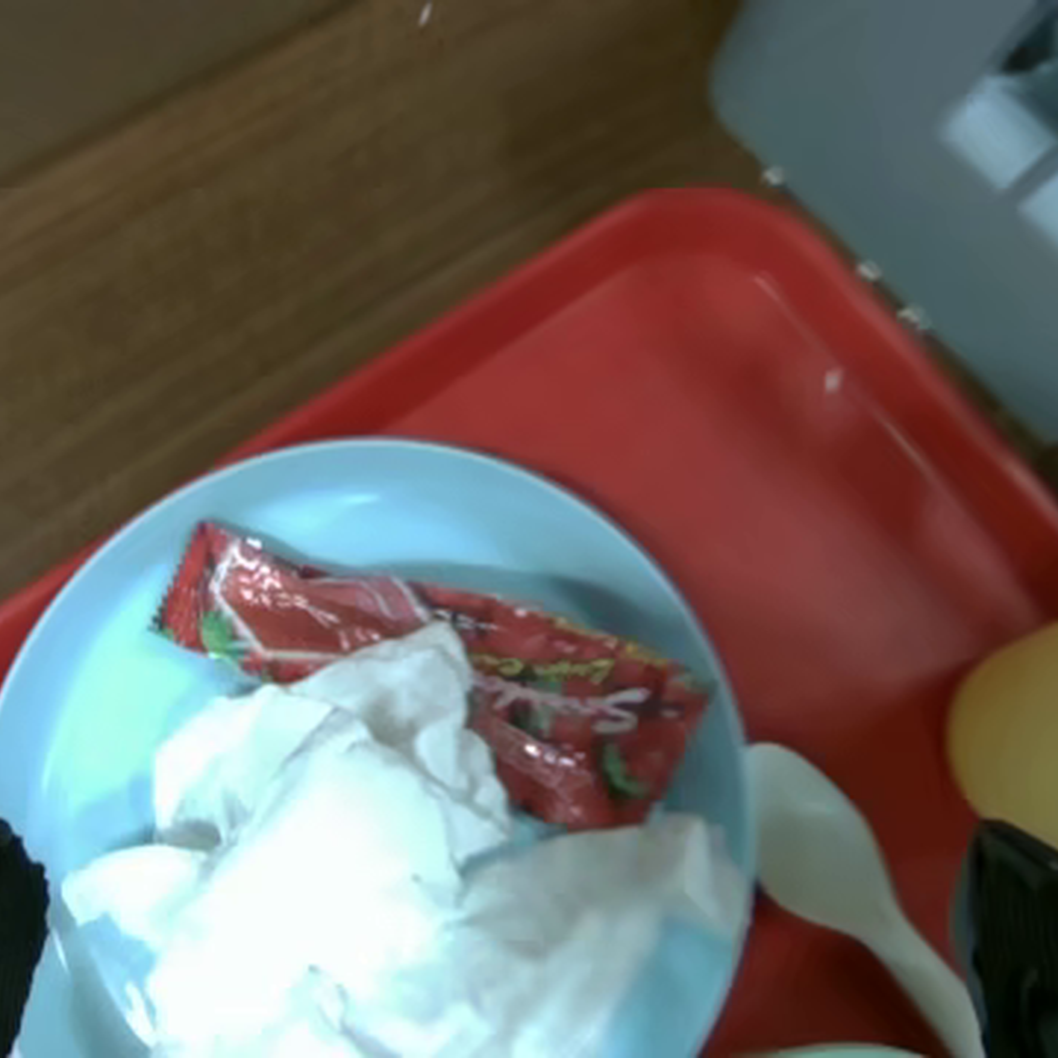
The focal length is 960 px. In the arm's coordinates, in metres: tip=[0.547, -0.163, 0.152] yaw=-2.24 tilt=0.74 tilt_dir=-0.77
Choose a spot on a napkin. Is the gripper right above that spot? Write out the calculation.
Napkin: pixel (351, 921)
Where the gripper would land: (439, 833)
Gap right in the picture ≈ -0.019 m
Gap up in the picture ≈ -0.019 m
Picture right, in the arm's axes = (cos(yaw), sin(yaw)) = (cos(-2.24), sin(-2.24)) = (-0.620, -0.784)
Picture up, in the arm's axes = (-sin(yaw), cos(yaw)) = (0.784, -0.620)
Move = gap right · picture right + gap up · picture up = -0.019 · (-0.620, -0.784) + (-0.019) · (0.784, -0.620) = (-0.003, 0.027) m
New position = tip + move = (0.547, -0.163) + (-0.003, 0.027) = (0.544, -0.136) m
Length of the move = √((-0.003)² + 0.027²) = 0.027 m
Lined up (within 0.02 m)? 0.027 ≥ 0.02, so no
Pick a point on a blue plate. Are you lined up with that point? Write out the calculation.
Blue plate: pixel (415, 509)
Where the gripper would land: (439, 833)
Gap right in the picture ≈ -0.008 m
Gap up in the picture ≈ 0.086 m
Picture right, in the arm's axes = (cos(yaw), sin(yaw)) = (cos(-2.24), sin(-2.24)) = (-0.620, -0.784)
Picture up, in the arm's axes = (-sin(yaw), cos(yaw)) = (0.784, -0.620)
Move = gap right · picture right + gap up · picture up = -0.008 · (-0.620, -0.784) + 0.086 · (0.784, -0.620) = (0.072, -0.047) m
New position = tip + move = (0.547, -0.163) + (0.072, -0.047) = (0.619, -0.210) m
Length of the move = √(0.072² + (-0.047)²) = 0.086 m
Lined up (within 0.02 m)? 0.086 ≥ 0.02, so no
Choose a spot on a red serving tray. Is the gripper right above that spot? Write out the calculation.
Red serving tray: pixel (683, 365)
Where the gripper would land: (439, 833)
Gap right in the picture ≈ 0.071 m
Gap up in the picture ≈ 0.135 m
Picture right, in the arm's axes = (cos(yaw), sin(yaw)) = (cos(-2.24), sin(-2.24)) = (-0.620, -0.784)
Picture up, in the arm's axes = (-sin(yaw), cos(yaw)) = (0.784, -0.620)
Move = gap right · picture right + gap up · picture up = 0.071 · (-0.620, -0.784) + 0.135 · (0.784, -0.620) = (0.062, -0.139) m
New position = tip + move = (0.547, -0.163) + (0.062, -0.139) = (0.609, -0.302) m
Length of the move = √(0.062² + (-0.139)²) = 0.152 m
Lined up (within 0.02 m)? 0.152 ≥ 0.02, so no
